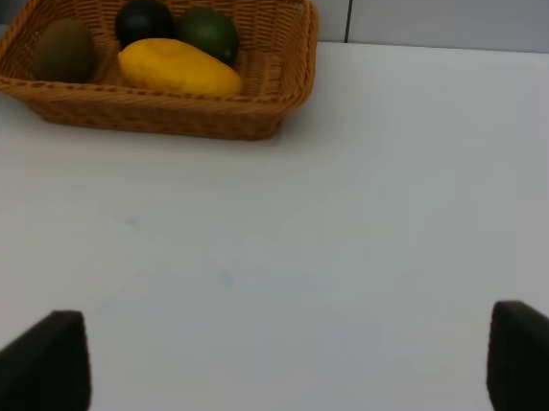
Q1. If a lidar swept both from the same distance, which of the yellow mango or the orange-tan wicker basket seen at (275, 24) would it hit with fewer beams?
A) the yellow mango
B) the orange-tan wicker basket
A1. A

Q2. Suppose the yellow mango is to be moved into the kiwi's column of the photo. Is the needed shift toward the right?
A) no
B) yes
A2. A

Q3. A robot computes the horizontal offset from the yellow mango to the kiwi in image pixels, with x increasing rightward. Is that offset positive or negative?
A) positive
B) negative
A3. B

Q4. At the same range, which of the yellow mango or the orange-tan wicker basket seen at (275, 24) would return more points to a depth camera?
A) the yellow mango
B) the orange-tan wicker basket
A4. B

